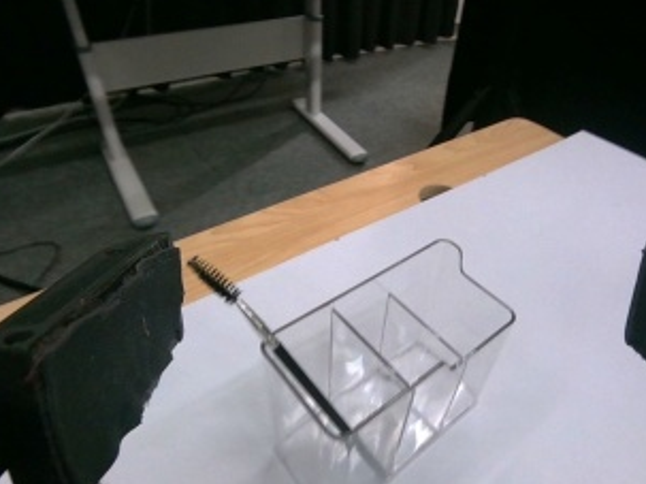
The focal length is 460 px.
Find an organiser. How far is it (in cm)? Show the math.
Pixel: (395, 346)
Edge pixels: (278, 450), (478, 283)
Apparent span = sqrt((478 - 278)**2 + (450 - 283)**2) = 261 px
Actual span ~ 14.7 cm
Depth = focal length * actual span / apparent span = 460 * 14.7 / 261 = 25.9 cm
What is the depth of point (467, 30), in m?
1.403
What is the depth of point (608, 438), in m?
0.295
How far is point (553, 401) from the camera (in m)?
0.313
